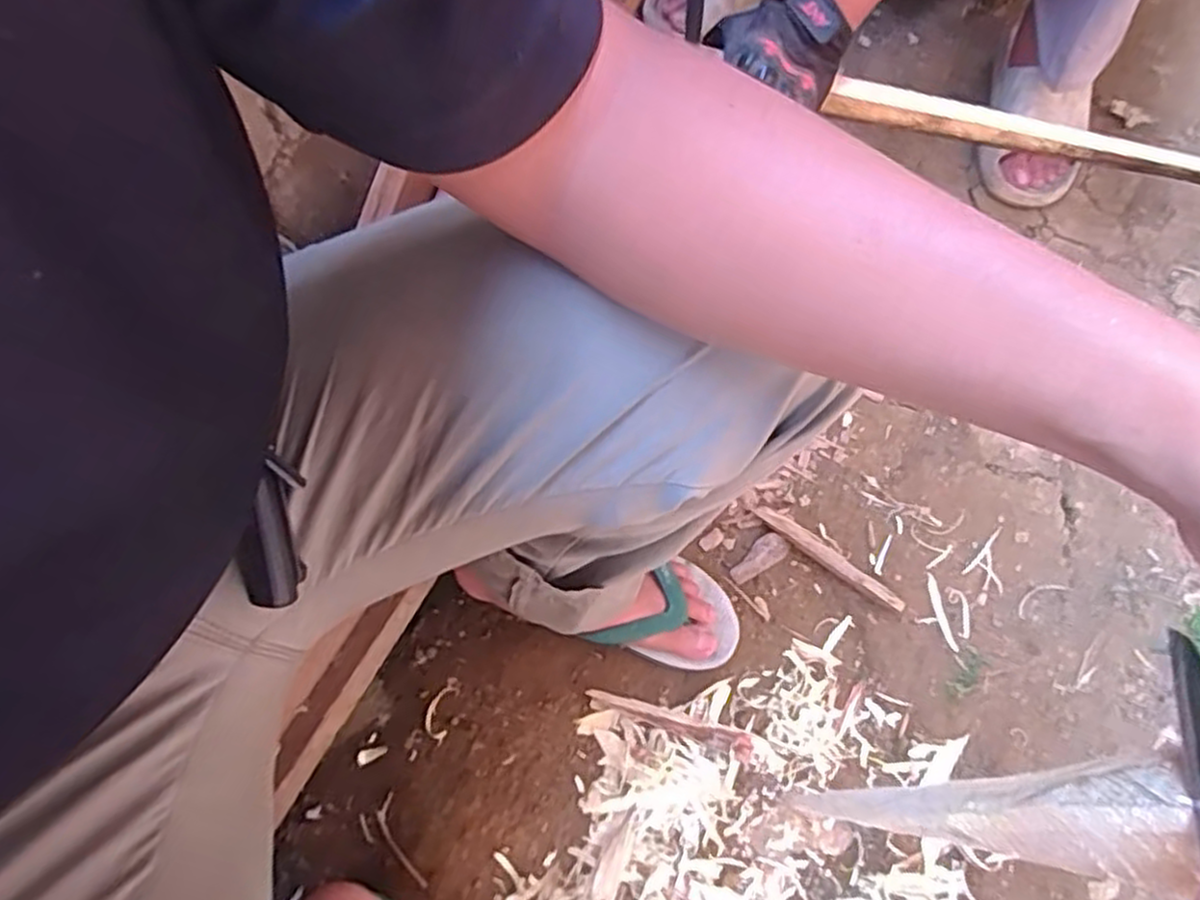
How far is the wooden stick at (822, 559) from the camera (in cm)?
76.4
